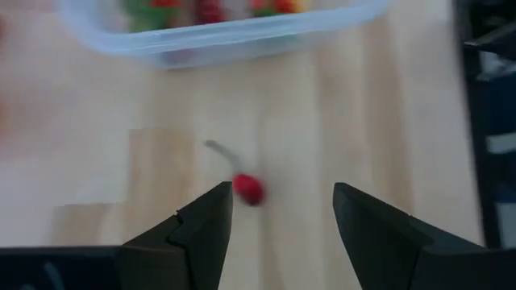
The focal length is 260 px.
Q1. Quick one: is the red cherry at (247, 188) leftward of the tool tip? (Y/N)
A1. Y

Q2. What's the camera's distance to the red cherry at (247, 188)?
A2. approx. 0.168 meters

